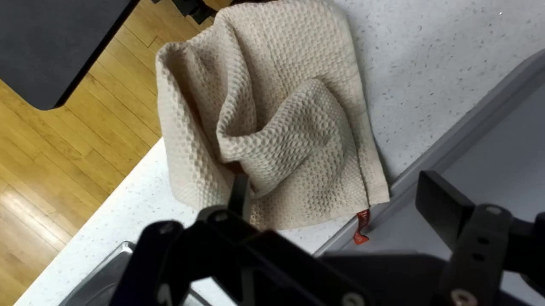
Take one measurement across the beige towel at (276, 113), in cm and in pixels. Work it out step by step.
Actual size ≈ 17.1 cm
Endpoints: (164, 141), (363, 93)
Apparent size = sqrt((363 - 164)^2 + (141 - 93)^2) = 205 px
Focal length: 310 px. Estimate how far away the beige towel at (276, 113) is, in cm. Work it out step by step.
Distance from the camera = focal length * actual size / apparent size = 310 * 17.1 / 205 = 25.9 cm
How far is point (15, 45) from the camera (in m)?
0.334
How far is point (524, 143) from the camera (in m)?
0.267
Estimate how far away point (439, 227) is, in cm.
13.8
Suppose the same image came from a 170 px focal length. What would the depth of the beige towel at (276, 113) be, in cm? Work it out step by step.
Distance from the camera = focal length * actual size / apparent size = 170 * 17.1 / 205 = 14.2 cm
